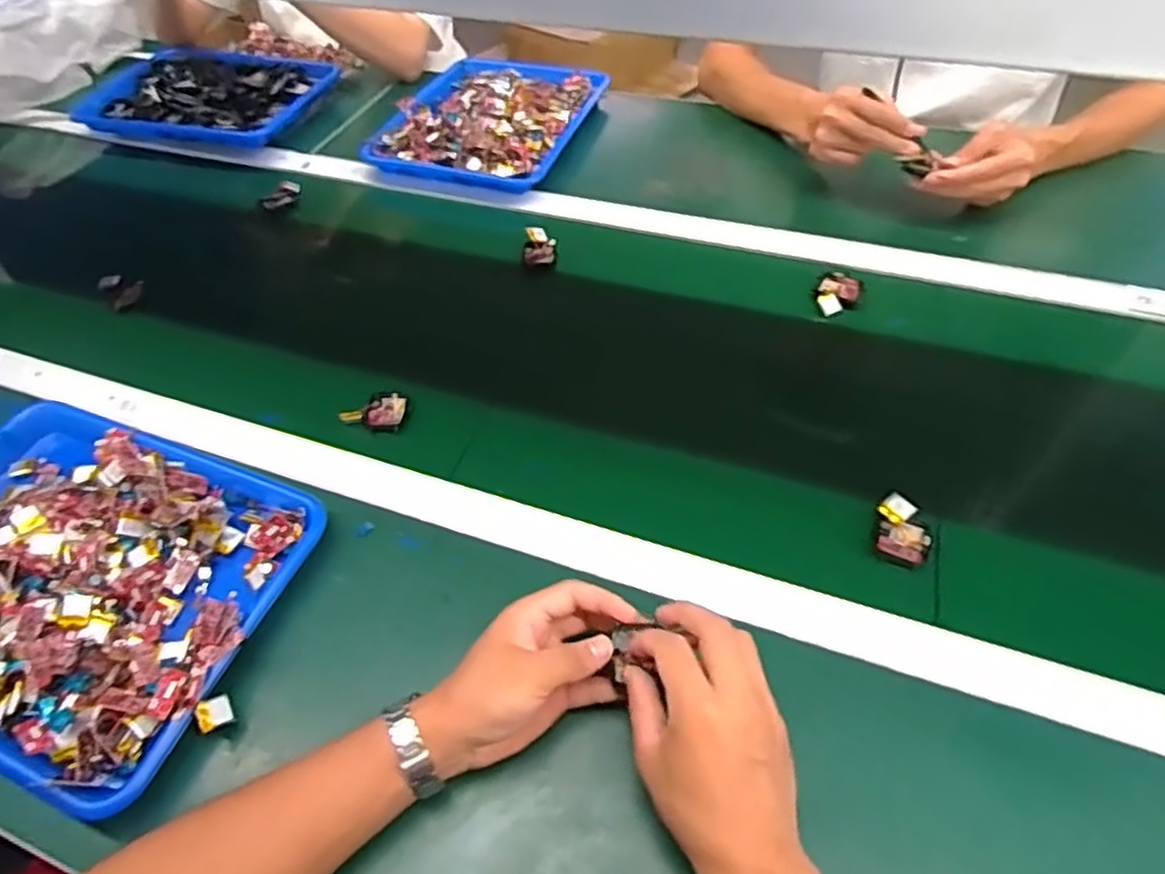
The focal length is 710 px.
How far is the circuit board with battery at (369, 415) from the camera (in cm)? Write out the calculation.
Opposite edges: (337, 414), (407, 414)
Real span: about 6.3 cm
Span in pixels = 407 - 337 = 70 px
Depth = focal length * real span / span in pixels = 710 * 6.3 / 70 = 63.9 cm
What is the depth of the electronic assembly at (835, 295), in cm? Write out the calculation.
Opposite edges: (814, 295), (861, 295)
Real span: about 4.8 cm
Span in pixels = 861 - 814 = 47 px
Depth = focal length * real span / span in pixels = 710 * 4.8 / 47 = 72.5 cm
